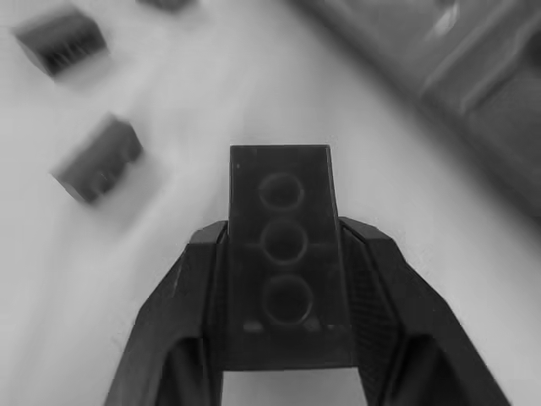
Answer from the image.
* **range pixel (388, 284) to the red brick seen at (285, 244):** 3cm
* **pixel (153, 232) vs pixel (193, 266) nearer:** pixel (193, 266)
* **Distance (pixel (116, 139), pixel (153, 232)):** 4cm
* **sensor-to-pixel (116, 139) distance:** 13cm
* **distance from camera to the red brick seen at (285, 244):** 9cm
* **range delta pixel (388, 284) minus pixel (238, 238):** -2cm
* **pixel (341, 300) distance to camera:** 8cm
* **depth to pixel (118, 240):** 12cm
